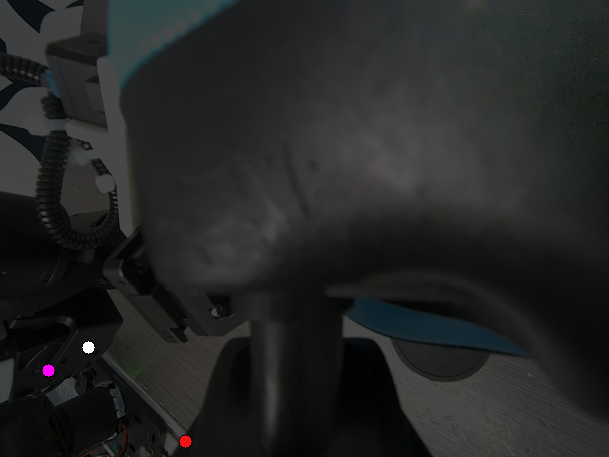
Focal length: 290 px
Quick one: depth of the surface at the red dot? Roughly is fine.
66mm, roughly.

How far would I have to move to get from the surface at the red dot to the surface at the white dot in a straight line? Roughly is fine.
Just about 204mm.

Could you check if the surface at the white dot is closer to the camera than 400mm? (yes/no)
Yes.

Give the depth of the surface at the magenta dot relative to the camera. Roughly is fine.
Depth: 200mm.

